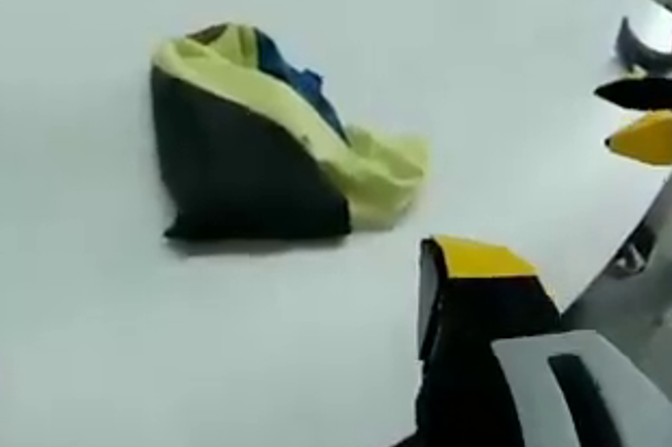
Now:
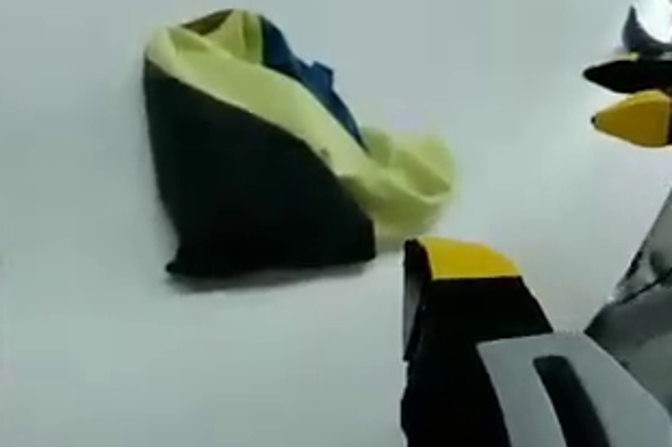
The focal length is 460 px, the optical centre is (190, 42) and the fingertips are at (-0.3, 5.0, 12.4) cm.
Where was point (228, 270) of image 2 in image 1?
[219, 241]
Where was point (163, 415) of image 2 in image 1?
[156, 367]
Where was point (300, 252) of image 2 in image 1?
[283, 226]
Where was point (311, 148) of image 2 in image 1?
[294, 136]
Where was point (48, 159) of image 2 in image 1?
[63, 149]
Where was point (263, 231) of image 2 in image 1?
[250, 205]
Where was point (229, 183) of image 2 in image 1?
[221, 164]
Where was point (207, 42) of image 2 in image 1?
[207, 50]
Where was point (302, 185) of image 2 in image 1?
[287, 170]
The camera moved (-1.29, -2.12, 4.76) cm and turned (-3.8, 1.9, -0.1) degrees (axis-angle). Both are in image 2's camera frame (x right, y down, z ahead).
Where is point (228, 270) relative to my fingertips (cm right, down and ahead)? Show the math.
Match in image 1: (219, 241)
Lens distortion: too large to triangulate
Depth ~ 24.9 cm
Right of the camera ~ 2.3 cm
Down from the camera ~ 13.5 cm
Offset = (right, down, depth) - fingertips = (2.3, 13.5, 24.9) - (-0.3, 5.0, 12.4) = (2.6, 8.5, 12.5) cm
Between the fingers? no
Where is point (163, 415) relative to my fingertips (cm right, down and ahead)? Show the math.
Match in image 1: (156, 367)
Lens distortion: too large to triangulate
Depth ~ 17.8 cm
Right of the camera ~ -1.4 cm
Down from the camera ~ 19.1 cm
Offset = (right, down, depth) - fingertips = (-1.4, 19.1, 17.8) - (-0.3, 5.0, 12.4) = (-1.1, 14.1, 5.4) cm
Between the fingers? no
